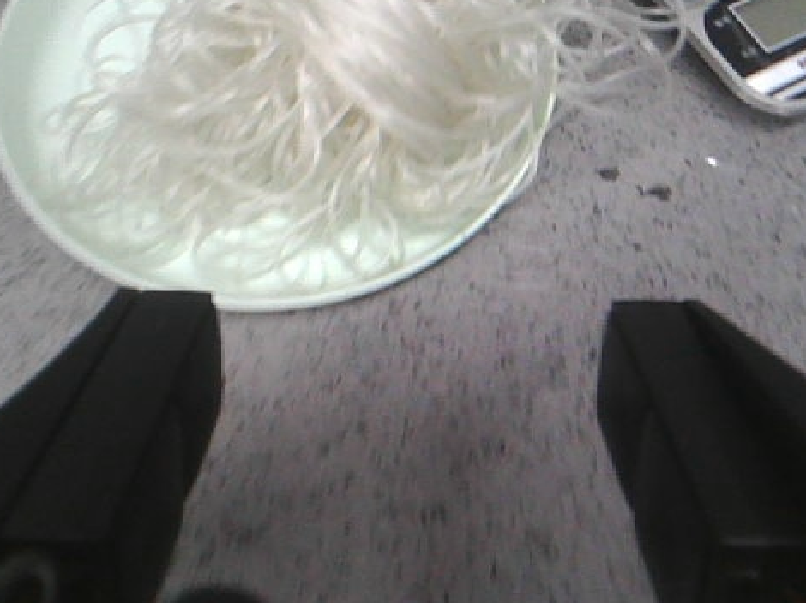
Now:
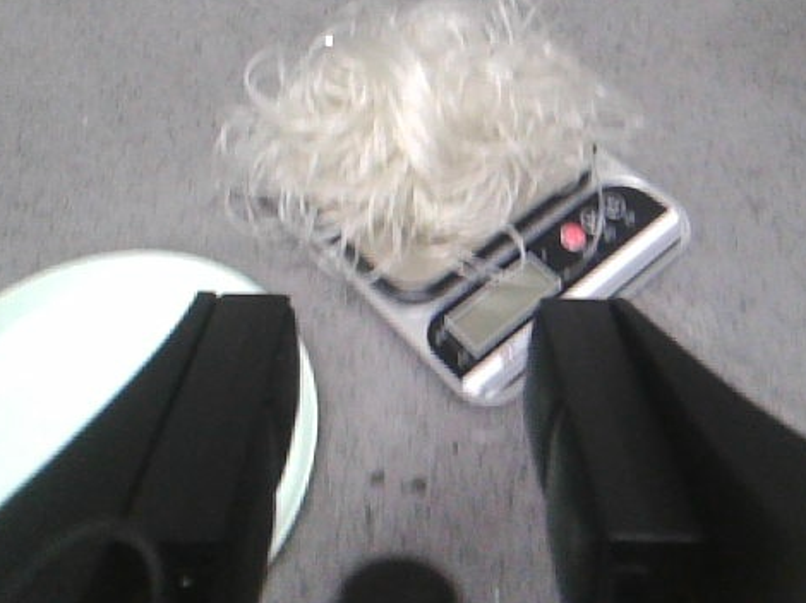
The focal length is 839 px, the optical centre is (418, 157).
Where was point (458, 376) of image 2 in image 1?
[739, 72]
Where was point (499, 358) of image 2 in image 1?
[795, 65]
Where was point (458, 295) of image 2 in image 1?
out of view
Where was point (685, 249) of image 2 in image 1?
out of view
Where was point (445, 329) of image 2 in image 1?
[728, 17]
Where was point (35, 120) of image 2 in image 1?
out of view
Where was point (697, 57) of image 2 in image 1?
out of view
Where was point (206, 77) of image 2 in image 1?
out of view
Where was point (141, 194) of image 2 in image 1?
out of view
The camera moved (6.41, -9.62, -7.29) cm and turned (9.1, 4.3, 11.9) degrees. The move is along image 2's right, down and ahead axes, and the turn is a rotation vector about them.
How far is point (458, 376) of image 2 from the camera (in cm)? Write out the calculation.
Match in image 1: (739, 72)
Lens distortion: small
Corrected for the turn = (739, 72) rotated by (-9.1, -4.3, -11.9) degrees = (657, 149)
Disparity in y = 149 - 376 = -227 px
Pixels from centre = 149 - 157 = -8 px
Depth = (focal length * move down - pixels from centre * move ahead) / disparity = (839 * (-9.62) - (-8) * (-7.29)) / (-227) = (-8071.18 - 58.32) / (-227) = -8129.5 / (-227) = 35.8 cm
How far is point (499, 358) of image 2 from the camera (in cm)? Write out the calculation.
Match in image 1: (795, 65)
Lens distortion: small
Corrected for the turn = (795, 65) rotated by (-9.1, -4.3, -11.9) degrees = (706, 132)
Disparity in y = 132 - 358 = -226 px
Pixels from centre = 132 - 157 = -25 px
Depth = (focal length * move down - pixels from centre * move ahead) / disparity = (839 * (-9.62) - (-25) * (-7.29)) / (-226) = (-8071.18 - 182.25) / (-226) = -8253.43 / (-226) = 36.5 cm
